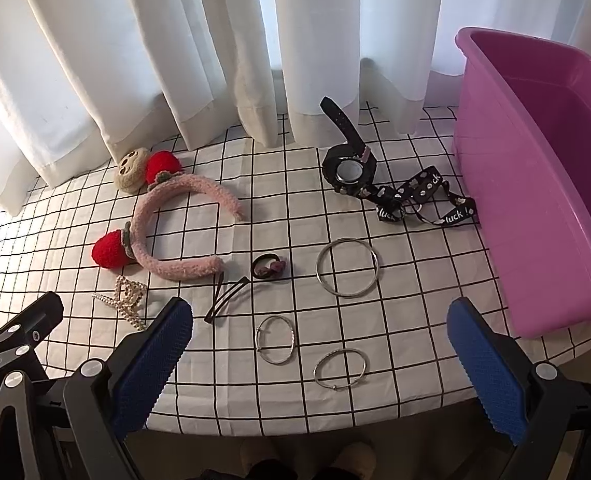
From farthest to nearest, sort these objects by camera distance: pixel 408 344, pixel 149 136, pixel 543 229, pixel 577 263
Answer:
pixel 149 136, pixel 408 344, pixel 543 229, pixel 577 263

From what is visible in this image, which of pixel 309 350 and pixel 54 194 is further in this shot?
pixel 54 194

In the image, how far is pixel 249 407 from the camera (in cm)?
29.9

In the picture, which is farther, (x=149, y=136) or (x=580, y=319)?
(x=149, y=136)

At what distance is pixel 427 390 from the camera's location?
0.926 feet

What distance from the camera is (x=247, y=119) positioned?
429 mm

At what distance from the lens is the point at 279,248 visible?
0.383 m

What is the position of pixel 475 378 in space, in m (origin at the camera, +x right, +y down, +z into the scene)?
(0.055, 0.044, 0.081)

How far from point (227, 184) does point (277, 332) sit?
0.220 metres

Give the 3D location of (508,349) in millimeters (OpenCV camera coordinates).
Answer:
(59, 32, 71)

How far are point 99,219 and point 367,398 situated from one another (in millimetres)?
459

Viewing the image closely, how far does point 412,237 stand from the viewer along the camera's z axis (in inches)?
14.43

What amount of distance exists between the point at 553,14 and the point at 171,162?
1.959 feet

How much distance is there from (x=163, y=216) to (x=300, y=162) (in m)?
0.212

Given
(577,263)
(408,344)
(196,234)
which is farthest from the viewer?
(196,234)

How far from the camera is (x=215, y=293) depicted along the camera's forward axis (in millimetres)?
358

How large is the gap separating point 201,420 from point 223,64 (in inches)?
16.57

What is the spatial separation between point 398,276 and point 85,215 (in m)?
0.491

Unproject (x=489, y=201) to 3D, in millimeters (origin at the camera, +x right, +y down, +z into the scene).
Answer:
(220, -41, 312)

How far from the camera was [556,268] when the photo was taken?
0.195 metres

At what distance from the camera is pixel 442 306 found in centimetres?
32.2

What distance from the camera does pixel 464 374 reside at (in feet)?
0.926
